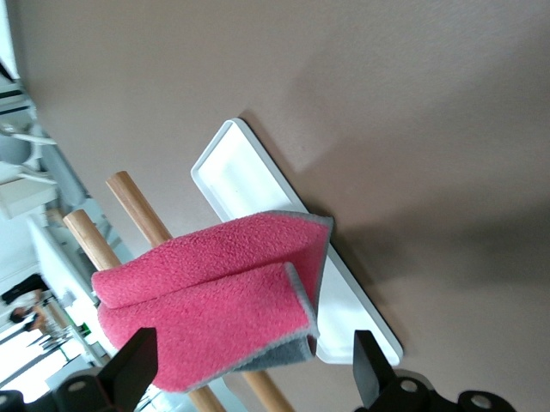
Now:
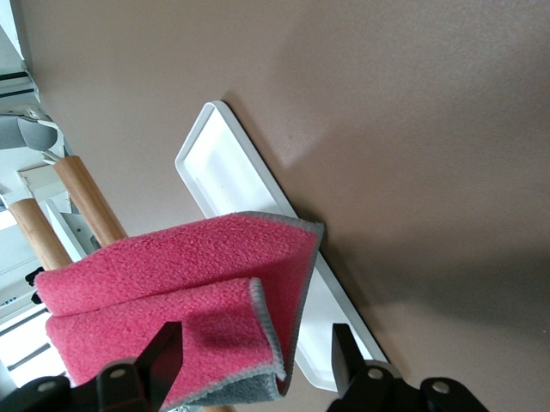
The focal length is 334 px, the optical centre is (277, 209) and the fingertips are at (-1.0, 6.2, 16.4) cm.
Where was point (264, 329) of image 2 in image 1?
[301, 300]
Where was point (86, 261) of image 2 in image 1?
[143, 258]
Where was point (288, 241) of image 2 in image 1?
[306, 233]
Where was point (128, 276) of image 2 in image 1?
[180, 269]
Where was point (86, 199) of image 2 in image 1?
[137, 207]
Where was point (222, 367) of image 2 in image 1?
[265, 336]
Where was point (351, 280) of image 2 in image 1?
[357, 263]
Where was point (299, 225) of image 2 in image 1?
[314, 219]
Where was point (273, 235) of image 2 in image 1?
[294, 229]
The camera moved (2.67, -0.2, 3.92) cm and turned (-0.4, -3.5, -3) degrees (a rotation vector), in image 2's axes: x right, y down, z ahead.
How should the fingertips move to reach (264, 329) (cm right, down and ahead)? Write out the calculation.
Same point in image 1: (301, 300)
Lens distortion: small
Corrected for the turn = (301, 300) rotated by (0.4, 3.5, 3) degrees = (317, 300)
Parallax in x = 317 − 264 = 53 px
Pixels from centre = 317 − 277 = 40 px
Depth = (focal length × move right − pixels from centre × move ahead) / parallax = (334 × 2.67 − 40 × 3.92) / 53 = (891.78 − 156.8) / 53 = 734.98 / 53 = 13.9 cm
Right of the camera = (x − centre x) × depth / focal length = (264 − 277) × 13.9 / 334 = -0.5 cm
Down from the camera = (y − centre y) × depth / focal length = (329 − 209) × 13.9 / 334 = 5.0 cm
Offset = (right, down, depth) − fingertips = (-0.5, 5.0, 13.9) − (-1.0, 6.2, 16.4) = (0.5, -1.2, -2.5) cm
If I closed now, would that point be between the fingertips? maybe
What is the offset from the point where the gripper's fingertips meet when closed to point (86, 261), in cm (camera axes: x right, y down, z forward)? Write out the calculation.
Same point in image 1: (143, 258)
Lens distortion: small
Corrected for the turn = (143, 258) rotated by (0.4, 3.5, 3) degrees = (164, 248)
Parallax in x = 164 − 86 = 78 px
Pixels from centre = 164 − 277 = -113 px
Depth = (focal length × move right − pixels from centre × move ahead) / parallax = (334 × 2.67 − (-113) × 3.92) / 78 = (891.78 − (-442.96)) / 78 = 1334.74 / 78 = 17.1 cm
Right of the camera ≈ -9.9 cm
Down from the camera ≈ 2.7 cm
Offset = (right, down, depth) − fingertips = (-9.9, 2.7, 17.1) − (-1.0, 6.2, 16.4) = (-8.9, -3.5, 0.7) cm
If I closed now, would that point be between the fingertips? no
